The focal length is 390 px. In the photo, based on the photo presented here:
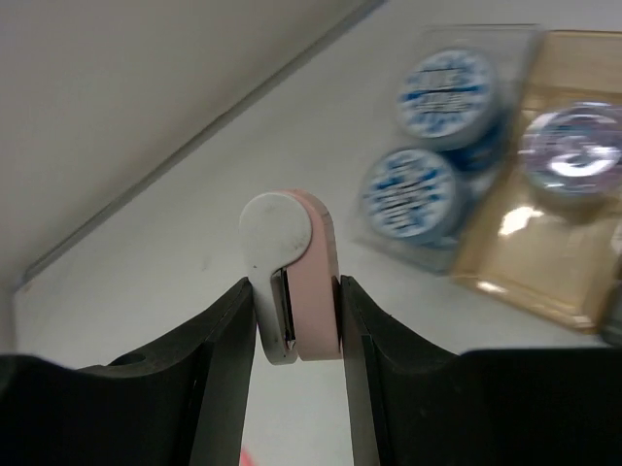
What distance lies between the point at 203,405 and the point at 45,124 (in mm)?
434

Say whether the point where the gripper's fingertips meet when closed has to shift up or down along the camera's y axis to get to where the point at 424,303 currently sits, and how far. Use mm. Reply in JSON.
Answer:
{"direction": "down", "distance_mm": 35}

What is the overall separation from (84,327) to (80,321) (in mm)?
16

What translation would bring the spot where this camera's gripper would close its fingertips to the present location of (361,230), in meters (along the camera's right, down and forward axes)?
(0.048, -0.024, 0.192)

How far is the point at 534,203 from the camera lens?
0.870 ft

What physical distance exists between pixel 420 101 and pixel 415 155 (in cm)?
3.6

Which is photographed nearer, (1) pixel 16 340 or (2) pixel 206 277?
(2) pixel 206 277

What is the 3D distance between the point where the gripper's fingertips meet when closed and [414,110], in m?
0.156

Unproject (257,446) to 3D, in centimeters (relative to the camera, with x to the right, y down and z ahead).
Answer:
(-5.6, 20.9, 37.9)

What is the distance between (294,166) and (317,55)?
4.51 inches

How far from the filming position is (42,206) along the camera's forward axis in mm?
520

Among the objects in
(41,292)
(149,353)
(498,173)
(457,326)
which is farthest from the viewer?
(41,292)

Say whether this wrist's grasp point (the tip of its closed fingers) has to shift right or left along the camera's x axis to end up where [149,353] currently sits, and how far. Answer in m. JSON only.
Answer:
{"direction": "left", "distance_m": 0.028}

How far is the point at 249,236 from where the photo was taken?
5.34 inches

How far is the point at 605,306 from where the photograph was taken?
0.785 feet

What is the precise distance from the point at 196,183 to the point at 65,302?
342 millimetres

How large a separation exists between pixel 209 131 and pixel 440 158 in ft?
1.039

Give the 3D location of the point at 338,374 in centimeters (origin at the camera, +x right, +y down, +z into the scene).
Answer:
(2.3, 12.3, 33.9)

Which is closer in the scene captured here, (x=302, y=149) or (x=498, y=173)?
(x=498, y=173)

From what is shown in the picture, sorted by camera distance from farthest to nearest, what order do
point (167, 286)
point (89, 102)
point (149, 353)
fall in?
point (167, 286), point (89, 102), point (149, 353)

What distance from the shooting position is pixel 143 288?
50.1 centimetres

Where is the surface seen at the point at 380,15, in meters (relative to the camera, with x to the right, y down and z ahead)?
(0.062, -0.204, 0.351)

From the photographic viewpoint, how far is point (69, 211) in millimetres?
552

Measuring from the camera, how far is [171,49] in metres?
0.358

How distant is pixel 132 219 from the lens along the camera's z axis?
0.531m

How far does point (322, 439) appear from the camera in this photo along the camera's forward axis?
341mm

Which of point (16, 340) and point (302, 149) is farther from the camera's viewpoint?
point (16, 340)
